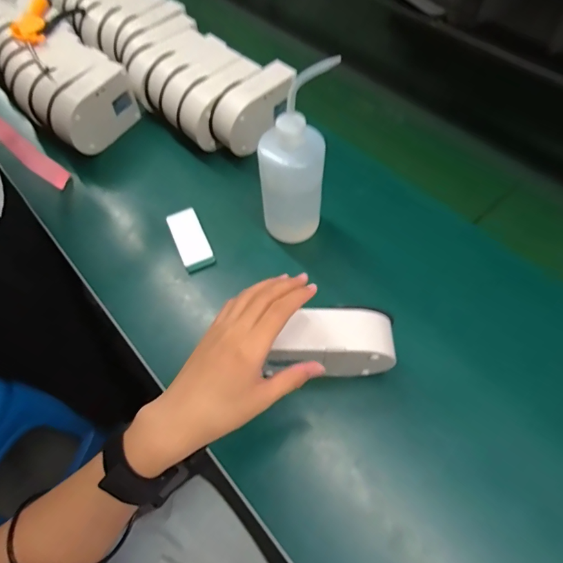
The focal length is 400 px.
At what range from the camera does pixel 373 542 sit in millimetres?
375

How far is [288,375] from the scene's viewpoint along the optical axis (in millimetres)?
316

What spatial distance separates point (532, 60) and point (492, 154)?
21.4 cm

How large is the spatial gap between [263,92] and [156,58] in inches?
7.72

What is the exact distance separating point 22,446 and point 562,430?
939 millimetres

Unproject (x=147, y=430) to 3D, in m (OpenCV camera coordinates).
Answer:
(-0.101, 0.112, 0.298)

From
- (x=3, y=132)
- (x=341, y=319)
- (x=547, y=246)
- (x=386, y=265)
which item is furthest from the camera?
(x=386, y=265)

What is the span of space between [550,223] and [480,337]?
20.8cm

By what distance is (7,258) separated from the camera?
1.934 feet

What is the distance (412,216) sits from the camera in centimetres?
72.8

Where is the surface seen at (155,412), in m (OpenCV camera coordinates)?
(-0.098, 0.101, 0.307)

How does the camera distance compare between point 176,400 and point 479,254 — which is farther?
point 479,254

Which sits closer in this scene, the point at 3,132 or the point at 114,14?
the point at 3,132

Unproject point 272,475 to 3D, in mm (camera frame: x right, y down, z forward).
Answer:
(-10, 204, 423)

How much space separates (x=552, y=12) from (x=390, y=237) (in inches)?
17.96

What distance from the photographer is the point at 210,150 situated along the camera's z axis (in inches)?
24.20

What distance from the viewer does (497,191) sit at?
679mm

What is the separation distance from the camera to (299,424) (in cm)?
43.7

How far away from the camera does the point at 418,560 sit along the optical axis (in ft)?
1.186

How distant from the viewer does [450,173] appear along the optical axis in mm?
702

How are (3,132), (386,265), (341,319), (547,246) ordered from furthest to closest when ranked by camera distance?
(386,265), (547,246), (3,132), (341,319)

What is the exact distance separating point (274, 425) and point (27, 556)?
0.785 feet

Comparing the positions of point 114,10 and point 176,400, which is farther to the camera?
point 114,10
